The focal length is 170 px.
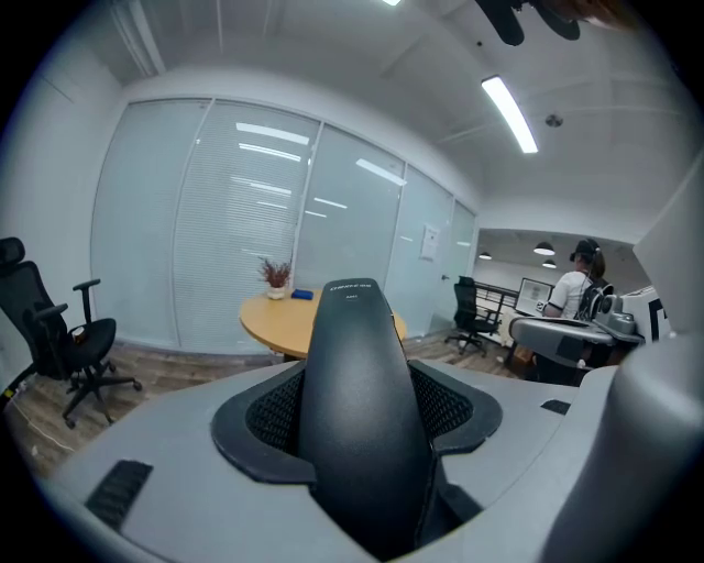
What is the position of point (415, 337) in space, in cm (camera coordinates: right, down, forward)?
(94.0, 86.7, 239.4)

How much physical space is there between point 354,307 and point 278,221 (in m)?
1.434

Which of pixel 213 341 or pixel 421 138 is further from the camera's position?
pixel 421 138

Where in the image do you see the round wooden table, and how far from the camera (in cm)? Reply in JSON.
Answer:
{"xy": [276, 318], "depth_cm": 74.1}

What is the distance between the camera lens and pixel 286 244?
4.479ft

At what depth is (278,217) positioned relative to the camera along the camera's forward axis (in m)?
1.282

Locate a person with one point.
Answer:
[578, 289]

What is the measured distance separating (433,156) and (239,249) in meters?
2.633

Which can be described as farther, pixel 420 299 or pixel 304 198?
pixel 420 299

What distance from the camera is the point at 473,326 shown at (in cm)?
204.7

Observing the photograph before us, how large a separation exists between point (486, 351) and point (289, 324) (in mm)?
2673

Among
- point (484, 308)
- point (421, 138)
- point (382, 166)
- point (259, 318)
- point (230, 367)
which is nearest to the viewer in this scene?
point (259, 318)

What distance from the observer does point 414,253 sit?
6.743 ft

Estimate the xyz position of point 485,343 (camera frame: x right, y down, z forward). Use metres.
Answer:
(2.323, 1.113, 2.381)

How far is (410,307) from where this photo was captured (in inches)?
88.62

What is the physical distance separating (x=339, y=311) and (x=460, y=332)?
343.9cm

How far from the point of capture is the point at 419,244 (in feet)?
6.789

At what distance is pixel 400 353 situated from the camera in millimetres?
84

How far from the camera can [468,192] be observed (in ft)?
7.742
